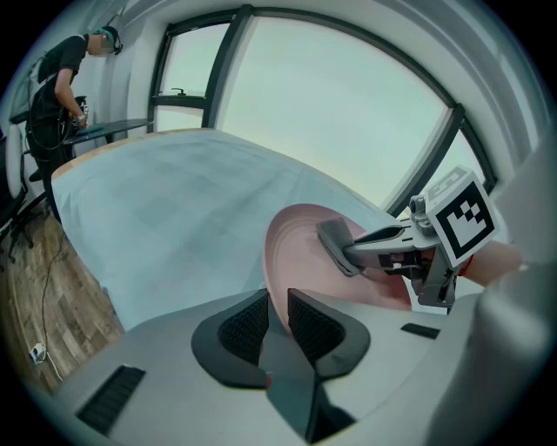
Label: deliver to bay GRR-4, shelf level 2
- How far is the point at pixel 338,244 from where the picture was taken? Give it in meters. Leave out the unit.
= 0.192
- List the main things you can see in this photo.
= pink plate, covered table, grippers, square marker, windows, person
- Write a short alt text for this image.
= A gripper with a black-and-white marker reaches over a pink plate on a covered table.
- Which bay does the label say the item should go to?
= bay GRR-4
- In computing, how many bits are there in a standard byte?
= eight
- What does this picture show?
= It shows a fisheye view of a table by large windows, with a gripper at a pink plate and a person in dark clothes standing in the background.
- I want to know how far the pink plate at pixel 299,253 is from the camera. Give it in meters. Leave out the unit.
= 0.177
